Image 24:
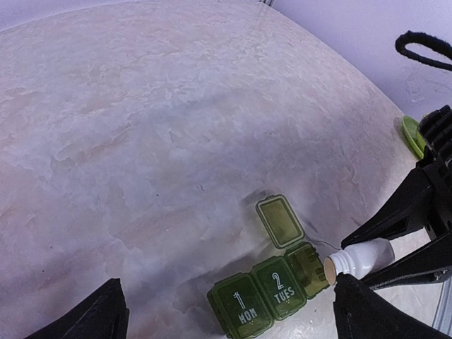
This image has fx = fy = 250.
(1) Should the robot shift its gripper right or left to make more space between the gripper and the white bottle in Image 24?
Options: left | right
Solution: left
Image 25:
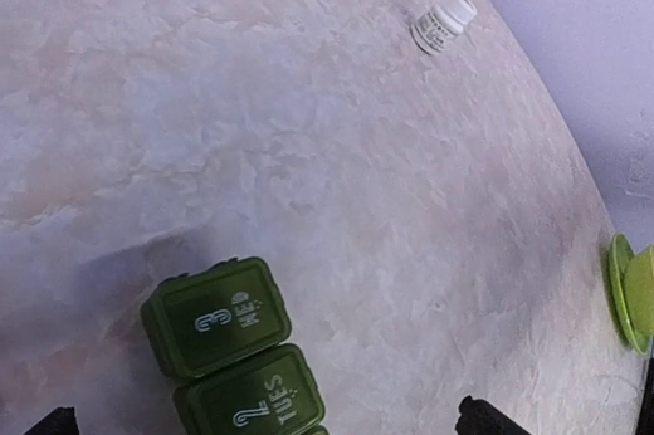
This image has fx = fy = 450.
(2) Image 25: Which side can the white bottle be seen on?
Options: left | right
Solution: right
